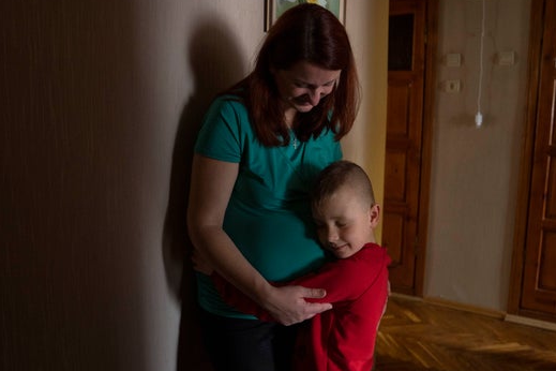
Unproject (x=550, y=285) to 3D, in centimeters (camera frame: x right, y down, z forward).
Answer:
(156, 57, 309)

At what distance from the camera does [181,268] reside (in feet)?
3.96

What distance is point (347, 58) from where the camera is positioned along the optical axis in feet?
3.59

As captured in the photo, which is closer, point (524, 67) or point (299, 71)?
point (299, 71)

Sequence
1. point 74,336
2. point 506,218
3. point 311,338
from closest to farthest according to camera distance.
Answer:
point 74,336, point 311,338, point 506,218

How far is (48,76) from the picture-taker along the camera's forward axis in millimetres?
838

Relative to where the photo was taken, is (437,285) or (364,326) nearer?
(364,326)

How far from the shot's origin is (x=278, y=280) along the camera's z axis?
1120mm

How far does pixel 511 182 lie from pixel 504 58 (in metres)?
0.71

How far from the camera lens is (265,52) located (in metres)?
1.07

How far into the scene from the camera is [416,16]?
128 inches

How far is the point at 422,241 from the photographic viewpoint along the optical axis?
3434mm

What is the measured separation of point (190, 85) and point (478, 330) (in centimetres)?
253

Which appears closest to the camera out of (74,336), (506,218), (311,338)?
(74,336)

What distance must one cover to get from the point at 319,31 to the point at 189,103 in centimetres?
33

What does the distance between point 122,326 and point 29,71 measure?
527mm

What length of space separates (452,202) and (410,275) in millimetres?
562

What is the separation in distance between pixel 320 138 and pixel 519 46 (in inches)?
88.1

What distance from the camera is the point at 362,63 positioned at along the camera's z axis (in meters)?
2.05

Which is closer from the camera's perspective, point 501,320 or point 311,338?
point 311,338

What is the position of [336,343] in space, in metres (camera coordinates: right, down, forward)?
(0.12, 0.33, 1.12)

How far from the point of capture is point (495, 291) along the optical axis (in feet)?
10.7

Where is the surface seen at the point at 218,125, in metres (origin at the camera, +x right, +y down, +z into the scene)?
(-0.12, -0.12, 1.04)
